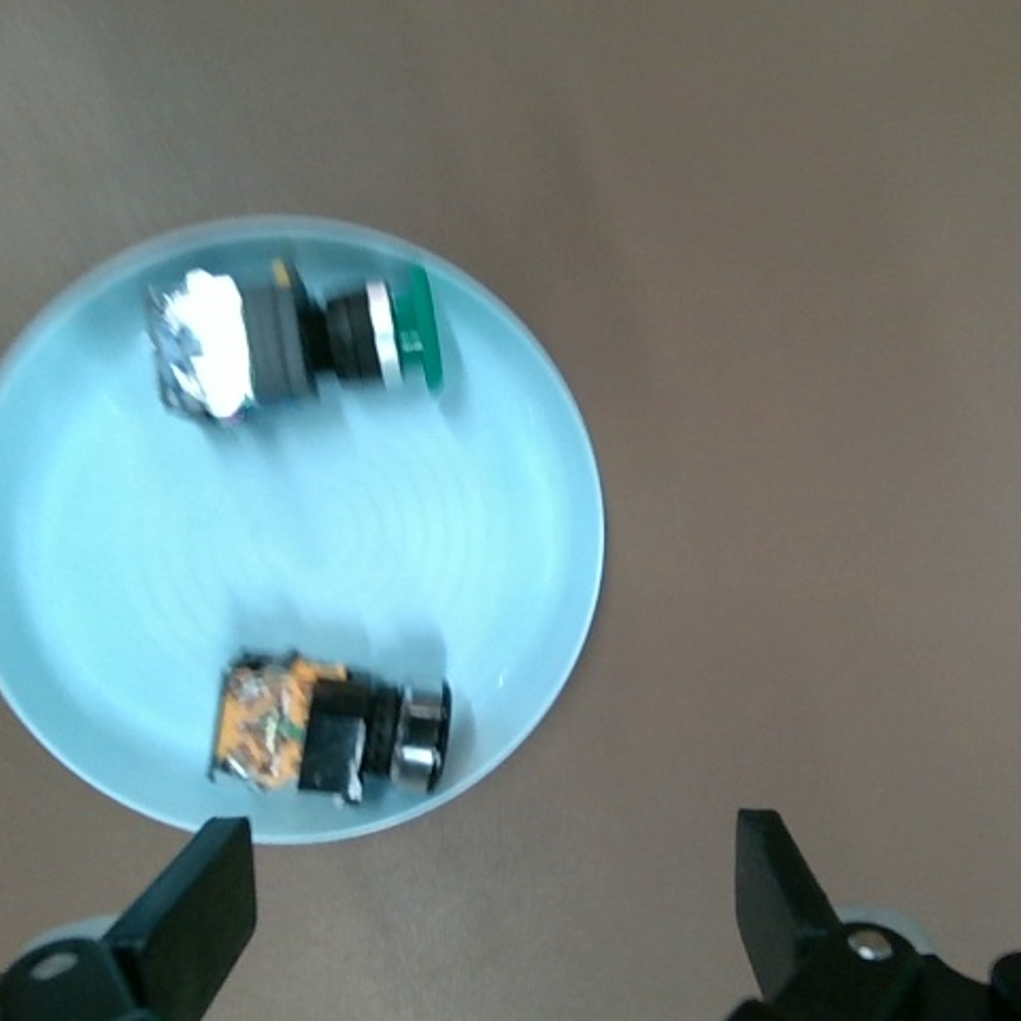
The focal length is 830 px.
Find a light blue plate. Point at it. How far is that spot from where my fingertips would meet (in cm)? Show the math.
Where the fingertips would meet: at (499, 831), depth: about 16.4 cm
Light blue plate: at (405, 532), depth: about 26.9 cm
Ahead = object depth - fingertip depth = 26.9 - 16.4 = 10.5 cm
Right of the fingertips: about -3.7 cm
Down from the fingertips: about -5.8 cm
Distance = sqrt(ahead^2 + right^2 + down^2) = sqrt(10.5^2 + (-3.7)^2 + (-5.8)^2) = 12.6 cm
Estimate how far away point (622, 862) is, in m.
0.291
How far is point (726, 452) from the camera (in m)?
0.290
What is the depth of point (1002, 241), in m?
0.308
